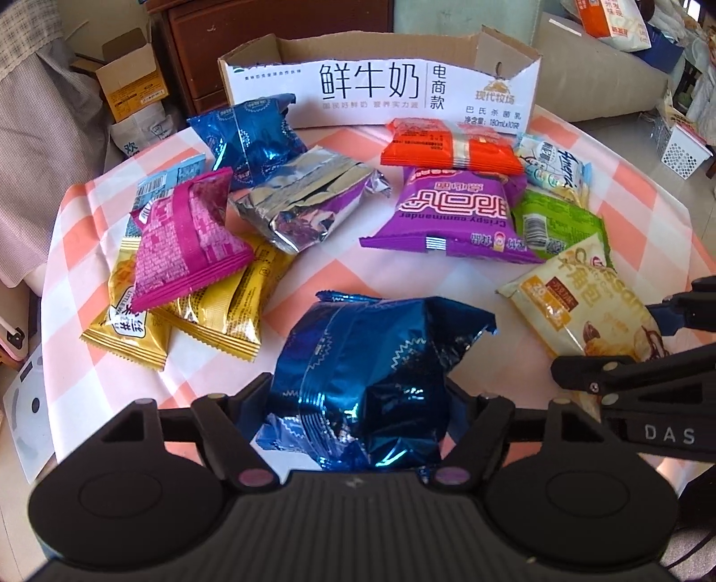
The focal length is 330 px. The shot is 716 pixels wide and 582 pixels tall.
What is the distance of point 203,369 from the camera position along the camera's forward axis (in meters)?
0.163

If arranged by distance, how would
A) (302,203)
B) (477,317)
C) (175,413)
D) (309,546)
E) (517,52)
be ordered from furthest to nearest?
1. (517,52)
2. (302,203)
3. (477,317)
4. (175,413)
5. (309,546)

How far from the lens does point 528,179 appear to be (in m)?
0.230

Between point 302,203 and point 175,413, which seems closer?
point 175,413

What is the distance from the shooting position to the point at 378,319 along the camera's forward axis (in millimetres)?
117

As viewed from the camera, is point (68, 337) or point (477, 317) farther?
point (68, 337)

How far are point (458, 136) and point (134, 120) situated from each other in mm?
660

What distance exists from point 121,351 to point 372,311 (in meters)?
0.151

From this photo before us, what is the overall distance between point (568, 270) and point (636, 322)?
0.161 ft

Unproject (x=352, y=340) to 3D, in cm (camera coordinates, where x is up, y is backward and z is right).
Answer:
(-1.3, -11.5, 0.0)

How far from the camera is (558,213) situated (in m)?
0.200

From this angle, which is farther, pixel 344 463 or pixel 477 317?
pixel 477 317

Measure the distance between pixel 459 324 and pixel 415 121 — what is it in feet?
0.576

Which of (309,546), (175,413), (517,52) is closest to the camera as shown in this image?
(309,546)

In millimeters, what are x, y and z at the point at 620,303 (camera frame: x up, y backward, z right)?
(-1, -136, 142)

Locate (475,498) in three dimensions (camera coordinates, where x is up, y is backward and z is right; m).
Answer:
(-0.037, -0.052, 0.023)

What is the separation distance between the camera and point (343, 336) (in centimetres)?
11.7

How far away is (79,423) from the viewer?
14.4 centimetres

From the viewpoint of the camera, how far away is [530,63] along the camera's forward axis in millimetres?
217

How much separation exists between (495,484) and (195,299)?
0.161m

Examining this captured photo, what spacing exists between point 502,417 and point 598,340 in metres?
0.098

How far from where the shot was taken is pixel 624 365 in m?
0.103

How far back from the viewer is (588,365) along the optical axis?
124 mm
